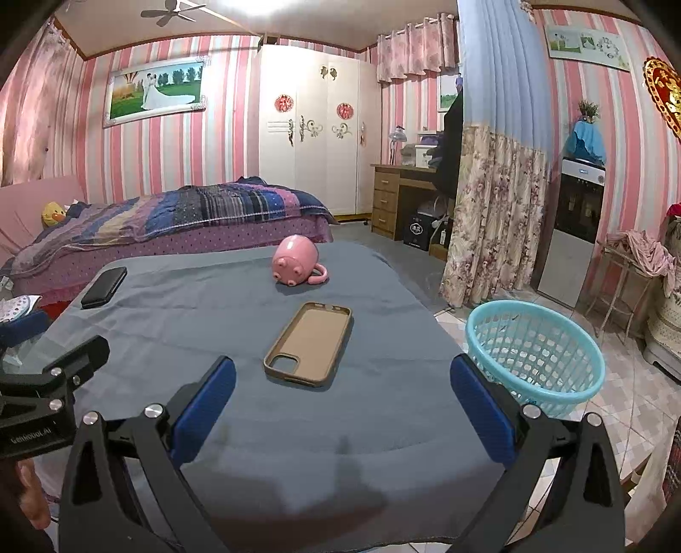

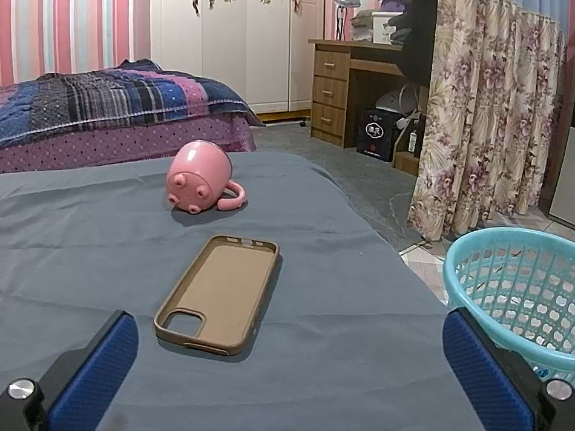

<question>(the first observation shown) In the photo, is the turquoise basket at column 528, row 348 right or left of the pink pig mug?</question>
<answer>Right.</answer>
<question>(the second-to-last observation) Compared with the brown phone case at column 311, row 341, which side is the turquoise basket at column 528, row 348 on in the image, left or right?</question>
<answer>Right.</answer>
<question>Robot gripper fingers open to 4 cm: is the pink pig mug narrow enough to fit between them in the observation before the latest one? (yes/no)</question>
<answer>No.</answer>
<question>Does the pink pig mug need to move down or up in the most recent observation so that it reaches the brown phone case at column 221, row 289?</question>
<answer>Down.</answer>
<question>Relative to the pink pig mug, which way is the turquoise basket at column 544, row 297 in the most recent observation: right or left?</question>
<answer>Right.</answer>
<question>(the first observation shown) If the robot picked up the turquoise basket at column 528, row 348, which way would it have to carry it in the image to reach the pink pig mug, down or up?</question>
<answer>Up.</answer>
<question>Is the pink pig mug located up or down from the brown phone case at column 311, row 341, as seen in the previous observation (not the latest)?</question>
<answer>Up.</answer>
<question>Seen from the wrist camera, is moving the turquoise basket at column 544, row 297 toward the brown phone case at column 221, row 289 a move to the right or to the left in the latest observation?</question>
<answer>Left.</answer>
